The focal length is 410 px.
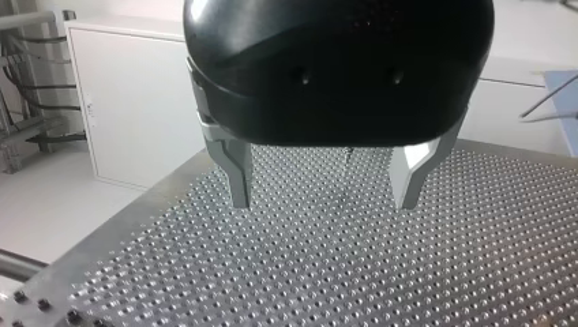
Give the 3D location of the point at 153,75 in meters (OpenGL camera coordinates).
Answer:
(-0.545, 0.392, -1.614)

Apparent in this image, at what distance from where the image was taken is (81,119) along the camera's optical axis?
6.863 feet

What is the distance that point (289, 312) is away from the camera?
43.1 centimetres

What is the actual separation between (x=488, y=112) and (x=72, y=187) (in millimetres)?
1790

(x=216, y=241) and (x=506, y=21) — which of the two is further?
(x=506, y=21)

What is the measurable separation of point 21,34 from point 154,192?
69.17 inches

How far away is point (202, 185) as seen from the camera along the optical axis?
0.647m

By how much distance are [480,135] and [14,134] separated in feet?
6.615

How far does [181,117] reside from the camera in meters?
1.662

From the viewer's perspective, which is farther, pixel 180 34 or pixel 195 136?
pixel 195 136

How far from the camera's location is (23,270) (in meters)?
0.503

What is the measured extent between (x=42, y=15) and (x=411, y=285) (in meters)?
2.046

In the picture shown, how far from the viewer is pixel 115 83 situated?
1691 millimetres

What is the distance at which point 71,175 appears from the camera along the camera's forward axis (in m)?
2.056

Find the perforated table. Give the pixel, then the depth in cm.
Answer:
(203,286), 45.6 cm

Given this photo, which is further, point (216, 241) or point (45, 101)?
point (45, 101)

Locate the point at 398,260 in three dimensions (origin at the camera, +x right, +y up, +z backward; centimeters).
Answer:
(13.1, -10.5, -51.5)

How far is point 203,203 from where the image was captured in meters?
0.602
